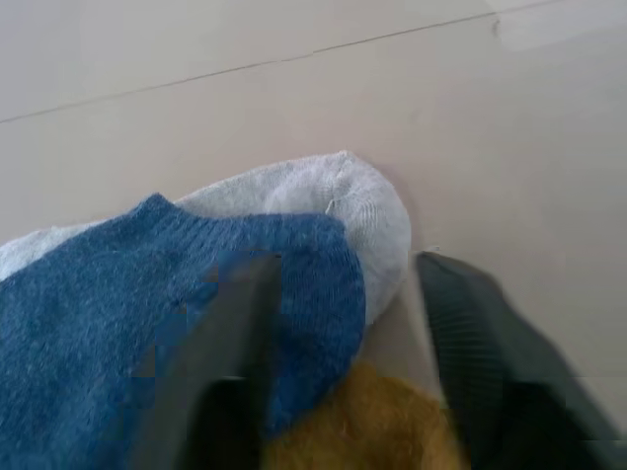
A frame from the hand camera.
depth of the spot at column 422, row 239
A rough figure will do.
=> About 13 cm
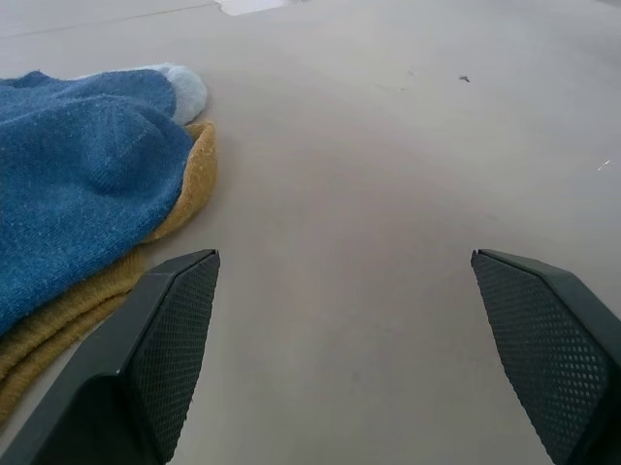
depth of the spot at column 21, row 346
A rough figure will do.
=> About 12 cm
